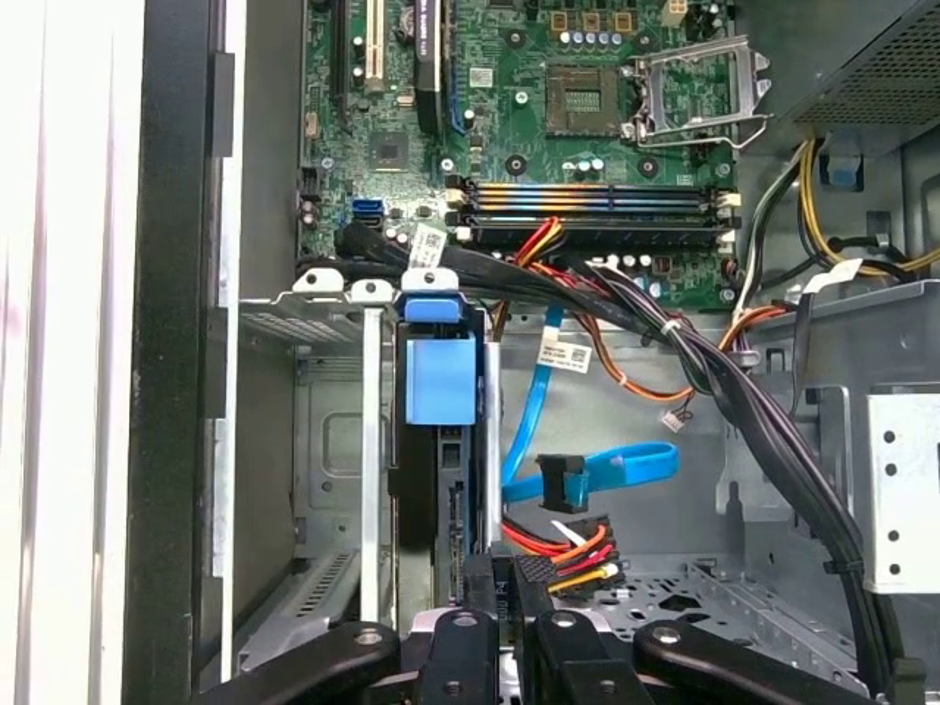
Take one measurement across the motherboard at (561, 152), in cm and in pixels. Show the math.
Actual size ~ 24.3 cm
Opposite edges: (302, 149), (734, 155)
Apparent size = sqrt((734 - 302)**2 + (155 - 149)**2) = 432 px
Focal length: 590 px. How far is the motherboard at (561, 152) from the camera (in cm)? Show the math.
Depth = focal length * actual size / apparent size = 590 * 24.3 / 432 = 33.2 cm
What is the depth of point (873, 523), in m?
0.177
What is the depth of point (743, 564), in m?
0.322
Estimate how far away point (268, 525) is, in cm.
26.0
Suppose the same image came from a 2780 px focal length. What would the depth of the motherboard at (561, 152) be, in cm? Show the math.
Depth = focal length * actual size / apparent size = 2780 * 24.3 / 432 = 156.4 cm
